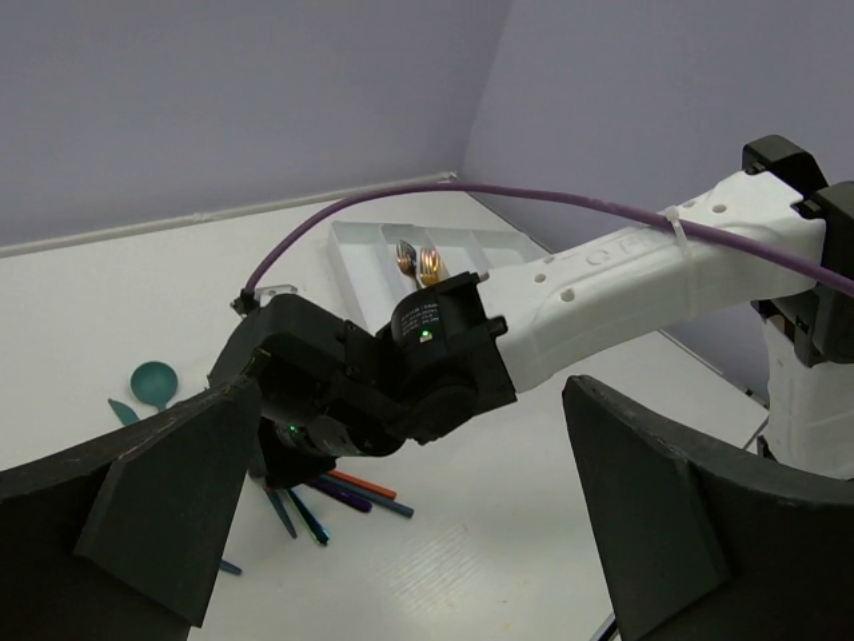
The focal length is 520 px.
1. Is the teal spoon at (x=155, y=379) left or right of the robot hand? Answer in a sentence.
For alignment with the teal spoon at (x=155, y=379), the direction of travel is left.
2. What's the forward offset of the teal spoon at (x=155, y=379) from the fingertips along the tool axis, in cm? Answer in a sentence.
Along the gripper's pointing direction, the teal spoon at (x=155, y=379) lies ahead of the fingertips by 20.1 centimeters.
